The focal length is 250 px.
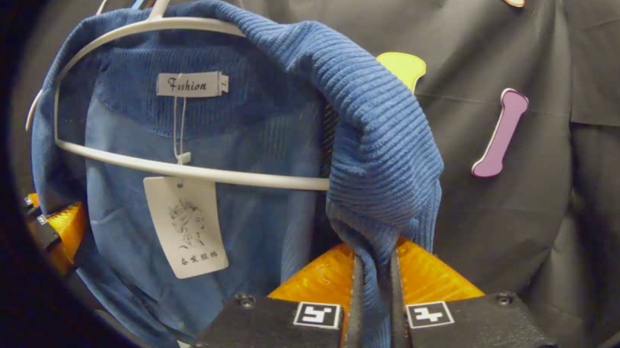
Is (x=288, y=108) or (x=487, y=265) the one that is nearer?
(x=288, y=108)

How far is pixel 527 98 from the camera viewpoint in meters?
0.464

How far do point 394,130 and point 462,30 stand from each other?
2.134 ft

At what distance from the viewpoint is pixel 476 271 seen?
621 millimetres

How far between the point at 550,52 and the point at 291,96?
2.898 ft

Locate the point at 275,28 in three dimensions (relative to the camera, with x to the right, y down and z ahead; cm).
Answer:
(-2.3, -8.3, 10.7)

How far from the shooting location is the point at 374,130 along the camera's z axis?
0.090 metres

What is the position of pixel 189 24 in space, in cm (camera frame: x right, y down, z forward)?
(-8.3, -9.5, 11.0)

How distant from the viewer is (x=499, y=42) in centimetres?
43.8

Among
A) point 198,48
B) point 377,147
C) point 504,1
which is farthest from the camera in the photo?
point 504,1

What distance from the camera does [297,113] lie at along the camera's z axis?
13.4 centimetres

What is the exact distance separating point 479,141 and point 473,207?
0.220 metres

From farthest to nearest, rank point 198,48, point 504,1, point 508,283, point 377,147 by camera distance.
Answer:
point 508,283 > point 504,1 > point 198,48 > point 377,147

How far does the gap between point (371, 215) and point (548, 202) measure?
81.8 centimetres

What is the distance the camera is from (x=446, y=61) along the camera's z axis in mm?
483

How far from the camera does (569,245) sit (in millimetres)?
437

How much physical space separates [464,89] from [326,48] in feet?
1.932

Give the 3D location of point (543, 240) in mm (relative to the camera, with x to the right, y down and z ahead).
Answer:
(752, 307, 523)

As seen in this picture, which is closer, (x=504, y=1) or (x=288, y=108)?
(x=288, y=108)

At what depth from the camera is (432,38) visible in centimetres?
47.3

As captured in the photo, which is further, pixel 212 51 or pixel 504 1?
pixel 504 1

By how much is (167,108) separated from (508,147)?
2.473 feet

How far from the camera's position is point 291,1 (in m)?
0.484
